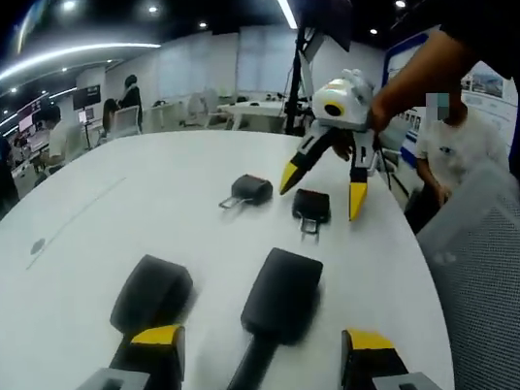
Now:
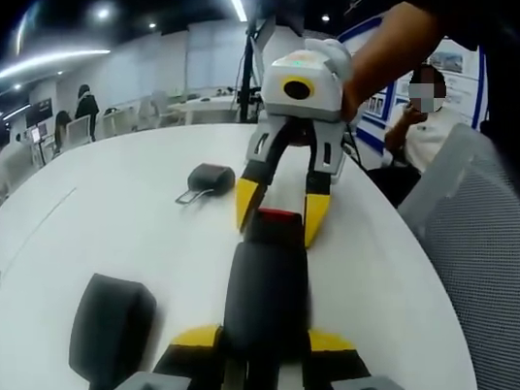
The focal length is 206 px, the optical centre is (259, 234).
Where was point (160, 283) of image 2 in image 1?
[197, 270]
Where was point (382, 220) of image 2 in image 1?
[399, 245]
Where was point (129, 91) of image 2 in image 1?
[179, 86]
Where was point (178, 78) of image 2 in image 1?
[228, 78]
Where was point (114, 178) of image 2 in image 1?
[164, 174]
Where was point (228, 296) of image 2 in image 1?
[250, 287]
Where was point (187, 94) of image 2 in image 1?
[237, 96]
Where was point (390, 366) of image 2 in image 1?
hidden
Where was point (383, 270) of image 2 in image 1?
[388, 289]
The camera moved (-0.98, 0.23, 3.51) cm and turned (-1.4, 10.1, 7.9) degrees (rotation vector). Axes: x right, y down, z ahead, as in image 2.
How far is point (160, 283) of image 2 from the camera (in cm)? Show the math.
Same point in image 1: (197, 270)
Lens distortion: too large to triangulate
Estimated depth: about 14.7 cm
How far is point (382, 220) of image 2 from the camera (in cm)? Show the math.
Same point in image 1: (399, 245)
Lens distortion: too large to triangulate
Estimated depth: about 23.3 cm
